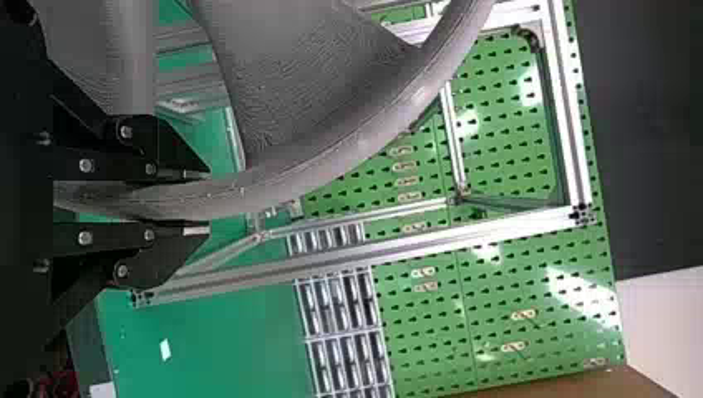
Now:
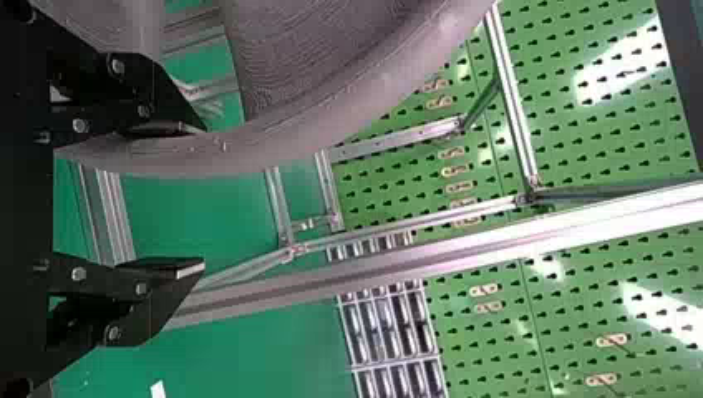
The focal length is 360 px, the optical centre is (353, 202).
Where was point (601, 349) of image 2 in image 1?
[514, 321]
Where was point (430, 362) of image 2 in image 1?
[374, 333]
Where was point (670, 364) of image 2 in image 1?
[565, 333]
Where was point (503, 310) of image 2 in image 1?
[438, 290]
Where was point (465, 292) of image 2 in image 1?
[407, 274]
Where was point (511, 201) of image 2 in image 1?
[444, 202]
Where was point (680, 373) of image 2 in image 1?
[571, 340]
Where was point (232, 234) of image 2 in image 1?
[211, 224]
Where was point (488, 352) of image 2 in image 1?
[424, 325]
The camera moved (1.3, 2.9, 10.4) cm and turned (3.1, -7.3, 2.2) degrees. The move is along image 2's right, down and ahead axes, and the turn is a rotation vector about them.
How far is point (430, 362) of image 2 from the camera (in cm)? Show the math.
Match in image 1: (374, 333)
Lens distortion: small
With the camera's turn undone = (374, 333) rotated by (-3.1, 7.3, -2.2) degrees = (427, 356)
Parallax in y = 356 - 362 = -6 px, too small to triangulate
Depth by eye ~ 88.2 cm
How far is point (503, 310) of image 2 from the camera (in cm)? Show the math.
Match in image 1: (438, 290)
Lens distortion: small
With the camera's turn undone = (438, 290) rotated by (-3.1, 7.3, -2.2) degrees = (494, 311)
Parallax in x = 494 - 503 = -9 px, too small to triangulate
Depth by eye ~ 101.2 cm
